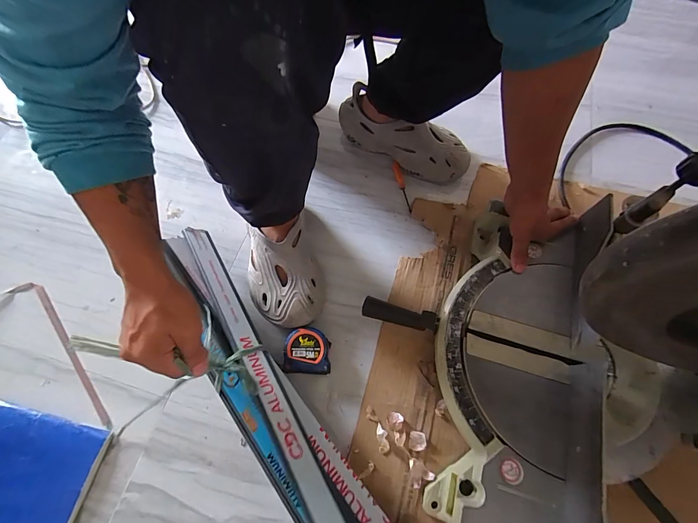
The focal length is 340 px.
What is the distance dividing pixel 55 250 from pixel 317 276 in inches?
19.55

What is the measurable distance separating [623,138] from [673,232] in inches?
25.06

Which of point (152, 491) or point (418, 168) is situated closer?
point (152, 491)

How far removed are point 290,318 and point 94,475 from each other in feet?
1.10

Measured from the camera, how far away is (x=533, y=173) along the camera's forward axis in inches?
16.64

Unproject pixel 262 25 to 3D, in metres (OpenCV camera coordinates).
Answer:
(-0.051, -0.141, 0.198)

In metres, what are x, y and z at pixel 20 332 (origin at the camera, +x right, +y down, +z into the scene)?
(-0.545, 0.118, 0.568)

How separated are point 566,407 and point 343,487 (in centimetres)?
29.9

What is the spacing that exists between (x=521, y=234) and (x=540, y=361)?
17.3cm

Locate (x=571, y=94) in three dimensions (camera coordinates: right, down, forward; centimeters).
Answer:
(23.6, -17.8, 35.6)

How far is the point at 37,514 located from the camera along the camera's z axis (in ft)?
1.50

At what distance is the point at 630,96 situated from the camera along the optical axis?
3.318ft

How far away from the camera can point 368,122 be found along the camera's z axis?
2.098 feet

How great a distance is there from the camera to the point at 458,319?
48.1 centimetres

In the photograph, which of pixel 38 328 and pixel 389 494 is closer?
pixel 389 494

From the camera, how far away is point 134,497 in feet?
1.54

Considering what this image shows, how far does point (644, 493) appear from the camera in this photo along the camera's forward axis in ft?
1.56

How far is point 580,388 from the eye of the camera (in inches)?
16.80

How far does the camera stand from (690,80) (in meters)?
0.93

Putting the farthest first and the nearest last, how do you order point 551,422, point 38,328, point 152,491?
point 38,328
point 152,491
point 551,422

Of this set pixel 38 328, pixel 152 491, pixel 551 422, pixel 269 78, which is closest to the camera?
pixel 269 78

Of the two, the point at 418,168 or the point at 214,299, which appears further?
the point at 418,168

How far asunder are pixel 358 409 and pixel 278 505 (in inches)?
6.15
